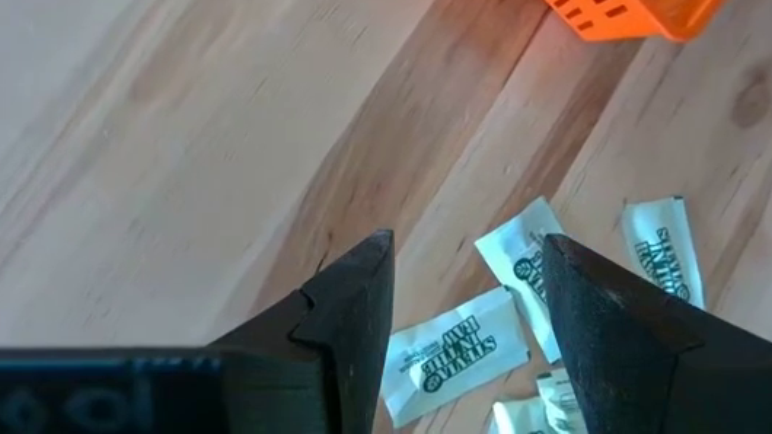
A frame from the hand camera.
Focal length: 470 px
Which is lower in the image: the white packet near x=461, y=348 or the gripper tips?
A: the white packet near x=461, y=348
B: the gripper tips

A

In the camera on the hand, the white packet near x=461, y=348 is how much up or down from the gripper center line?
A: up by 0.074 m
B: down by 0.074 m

B

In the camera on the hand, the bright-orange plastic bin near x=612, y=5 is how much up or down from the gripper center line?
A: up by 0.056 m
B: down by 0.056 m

A

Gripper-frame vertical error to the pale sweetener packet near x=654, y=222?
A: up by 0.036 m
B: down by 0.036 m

B

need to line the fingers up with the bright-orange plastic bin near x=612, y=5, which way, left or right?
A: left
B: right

B

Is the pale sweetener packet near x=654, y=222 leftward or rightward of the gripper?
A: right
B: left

A

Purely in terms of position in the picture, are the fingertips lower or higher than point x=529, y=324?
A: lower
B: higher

B

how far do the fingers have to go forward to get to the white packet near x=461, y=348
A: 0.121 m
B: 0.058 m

B

